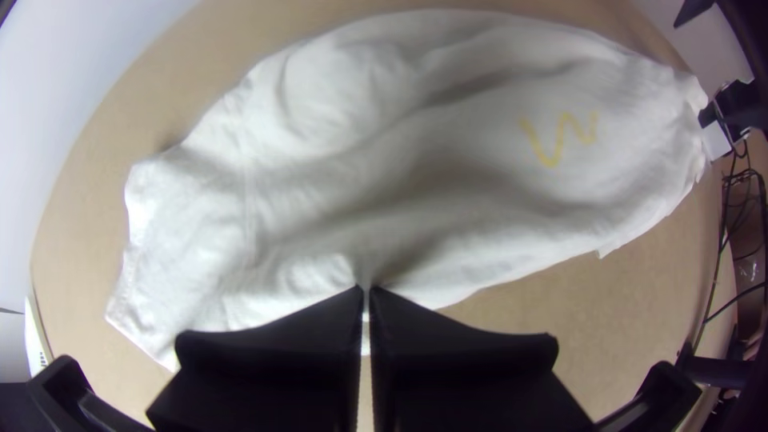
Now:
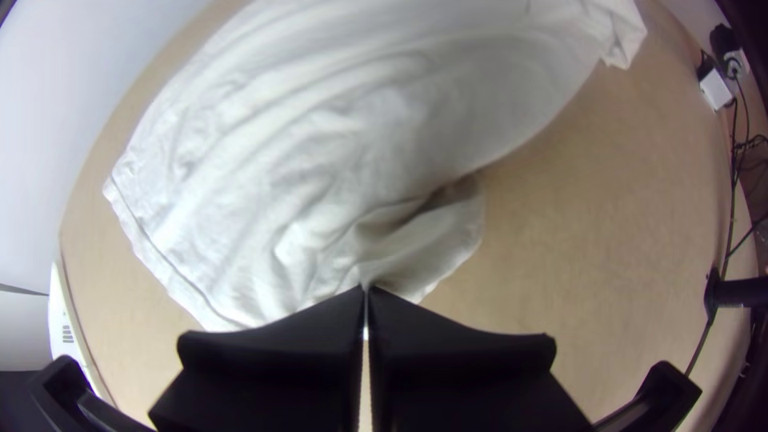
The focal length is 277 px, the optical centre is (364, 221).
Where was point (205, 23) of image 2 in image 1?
[160, 55]
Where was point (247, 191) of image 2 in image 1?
[193, 292]
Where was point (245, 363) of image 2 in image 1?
on the gripper
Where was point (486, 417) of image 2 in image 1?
on the gripper
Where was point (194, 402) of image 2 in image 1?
on the gripper
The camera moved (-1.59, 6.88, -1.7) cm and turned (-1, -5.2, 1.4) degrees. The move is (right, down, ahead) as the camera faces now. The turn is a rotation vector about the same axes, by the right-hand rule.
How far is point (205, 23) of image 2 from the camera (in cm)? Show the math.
In image 1: (160, 55)
Lens distortion: too large to triangulate
Depth ≈ 25.6 cm
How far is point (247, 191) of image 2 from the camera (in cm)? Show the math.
In image 1: (193, 292)
Lens distortion: too large to triangulate
Depth ≈ 18.3 cm
